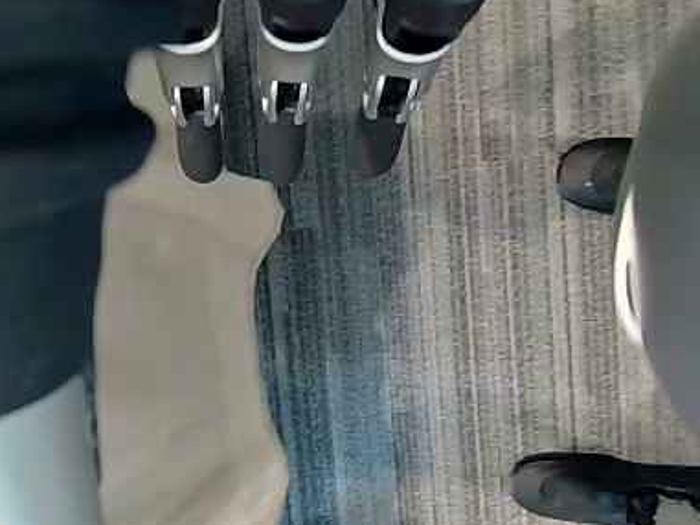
Q: So how far away from us is point (x=643, y=28) in this picture (meters)?
A: It's 0.574m away.
Q: How far from the camera would you say point (x=585, y=189) is (meters)?
A: Its depth is about 0.579m.
Q: Compute the depth of point (x=513, y=61) in camera coordinates. (in meters)
A: 0.603m.
Q: How much farther from the viewer is point (x=596, y=199) than point (x=438, y=0) (meters)?
A: Approximately 0.484m.
Q: What's the distance from my viewpoint to point (x=390, y=309) (meters)?
A: 0.651m from the camera.
Q: How much distance separates the camera from point (x=498, y=2) (meters)?
A: Looks like 0.600m.
